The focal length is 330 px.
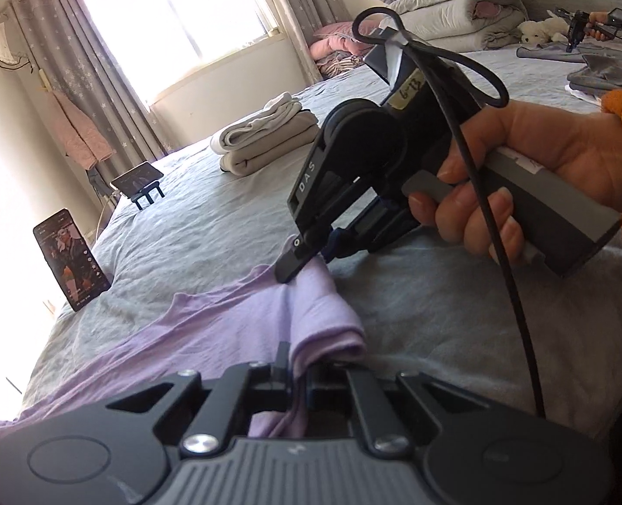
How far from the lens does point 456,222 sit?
0.167 meters

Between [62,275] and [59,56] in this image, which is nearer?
[62,275]

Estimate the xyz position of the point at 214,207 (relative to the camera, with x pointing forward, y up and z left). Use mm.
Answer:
(514, 74, 156)

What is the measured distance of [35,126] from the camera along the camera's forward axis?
5.555 feet

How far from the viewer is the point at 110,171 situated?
2.173m

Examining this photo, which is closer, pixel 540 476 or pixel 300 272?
pixel 540 476

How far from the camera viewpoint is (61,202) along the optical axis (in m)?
1.746

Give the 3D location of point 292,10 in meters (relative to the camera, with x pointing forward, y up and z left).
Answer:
(2.180, 2.046, 0.124)

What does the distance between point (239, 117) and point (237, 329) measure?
2.665 m

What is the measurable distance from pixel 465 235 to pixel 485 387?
8.2 cm

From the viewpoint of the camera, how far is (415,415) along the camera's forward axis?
7.2cm

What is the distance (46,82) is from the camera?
1613 mm

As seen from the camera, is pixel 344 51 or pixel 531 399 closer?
pixel 531 399

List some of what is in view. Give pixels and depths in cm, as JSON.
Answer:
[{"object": "phone", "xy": [69, 262], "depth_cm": 42.2}, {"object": "grey-green bedspread", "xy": [452, 313], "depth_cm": 17.0}, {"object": "stand", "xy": [146, 191], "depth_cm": 79.7}, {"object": "light purple garment", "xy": [213, 326], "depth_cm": 23.4}]

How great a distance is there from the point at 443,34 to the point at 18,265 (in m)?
2.147

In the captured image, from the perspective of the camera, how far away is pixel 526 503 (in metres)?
0.034

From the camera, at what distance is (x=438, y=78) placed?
14.3 centimetres

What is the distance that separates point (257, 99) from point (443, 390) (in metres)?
2.836
